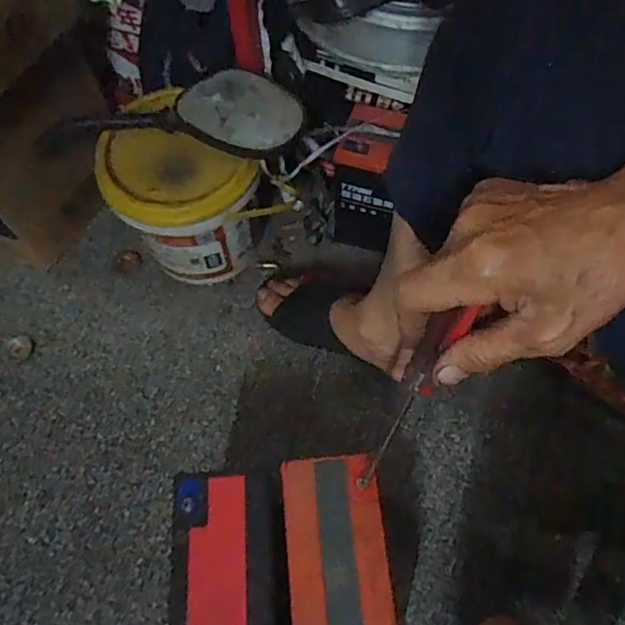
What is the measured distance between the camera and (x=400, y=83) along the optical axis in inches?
23.85

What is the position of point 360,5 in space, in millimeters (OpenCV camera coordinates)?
(41, -262, 486)

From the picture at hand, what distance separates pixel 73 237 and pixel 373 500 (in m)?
0.530

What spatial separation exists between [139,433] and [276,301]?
21.3 centimetres

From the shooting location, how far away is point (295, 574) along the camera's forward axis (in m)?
0.418

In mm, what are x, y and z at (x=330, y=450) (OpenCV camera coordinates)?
(19, 150, 619)

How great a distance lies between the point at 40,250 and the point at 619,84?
67.9 centimetres

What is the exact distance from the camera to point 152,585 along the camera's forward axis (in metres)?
0.560

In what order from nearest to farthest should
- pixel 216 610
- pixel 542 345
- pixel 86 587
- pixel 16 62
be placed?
pixel 542 345 → pixel 216 610 → pixel 86 587 → pixel 16 62

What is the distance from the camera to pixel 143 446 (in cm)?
62.5

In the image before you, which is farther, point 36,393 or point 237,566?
point 36,393

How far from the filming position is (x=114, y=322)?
2.265 ft

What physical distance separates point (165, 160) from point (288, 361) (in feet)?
0.854

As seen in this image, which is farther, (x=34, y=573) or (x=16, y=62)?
(x=16, y=62)

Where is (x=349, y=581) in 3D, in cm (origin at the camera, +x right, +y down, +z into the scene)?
(2.7, 19.5, 41.3)

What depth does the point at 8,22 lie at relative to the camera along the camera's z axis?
608mm

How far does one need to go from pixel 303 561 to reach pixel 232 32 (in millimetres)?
487

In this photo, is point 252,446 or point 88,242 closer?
point 252,446

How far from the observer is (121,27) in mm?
642

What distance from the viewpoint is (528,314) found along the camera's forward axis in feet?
0.842

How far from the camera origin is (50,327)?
691mm

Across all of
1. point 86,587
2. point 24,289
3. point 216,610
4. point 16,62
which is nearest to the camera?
point 216,610

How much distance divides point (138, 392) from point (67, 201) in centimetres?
28.1
